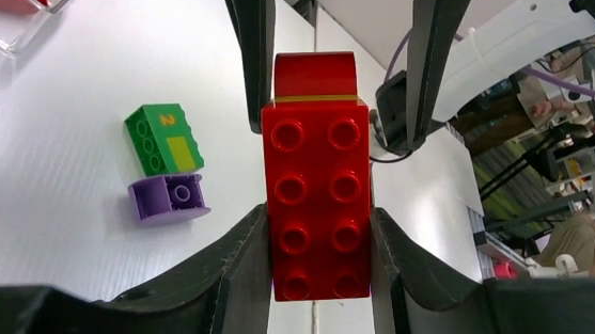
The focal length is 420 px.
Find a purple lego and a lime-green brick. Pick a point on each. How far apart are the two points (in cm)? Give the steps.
Purple lego: pixel (163, 200), depth ≈ 32.0 cm
Lime-green brick: pixel (159, 130), depth ≈ 35.4 cm
Difference in the image plane ≈ 5.9 cm
Depth difference = 35.4 - 32.0 = 3.4 cm
Distance = √(difference in the image plane² + depth difference²) = √(5.9² + 3.4²) = 6.8 cm
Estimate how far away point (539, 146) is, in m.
2.96
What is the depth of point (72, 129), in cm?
32.5
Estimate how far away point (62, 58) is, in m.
0.34
